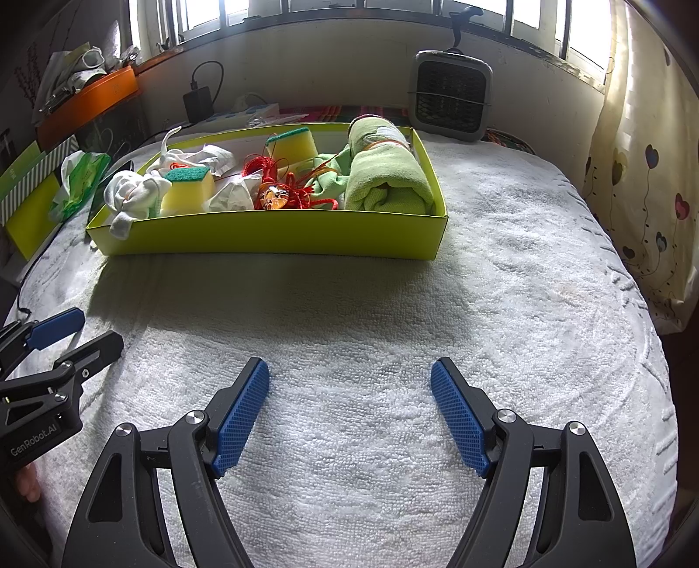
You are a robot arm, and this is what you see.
Input: Please report the distance between the lens and the point at (309, 211). [metres]
Output: 0.130
Input: Could you estimate how far the point at (427, 214) is from the camera? [metres]
Output: 0.155
Input: Estimate the distance between the camera and the point at (310, 194). [metres]
Output: 0.158
Input: Compute the norm of the vector from the point at (309, 211) to the point at (427, 214). [metres]
Output: 0.073
